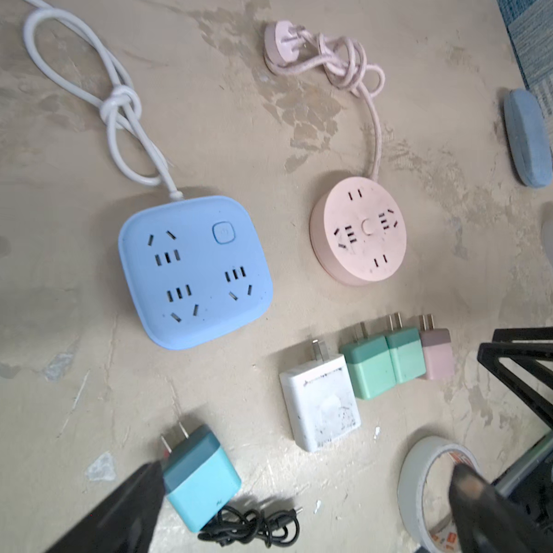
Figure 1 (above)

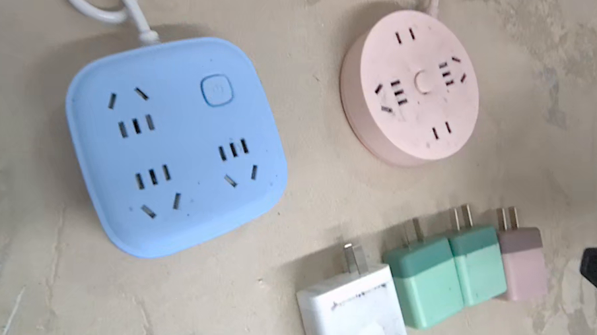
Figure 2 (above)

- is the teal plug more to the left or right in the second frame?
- Right.
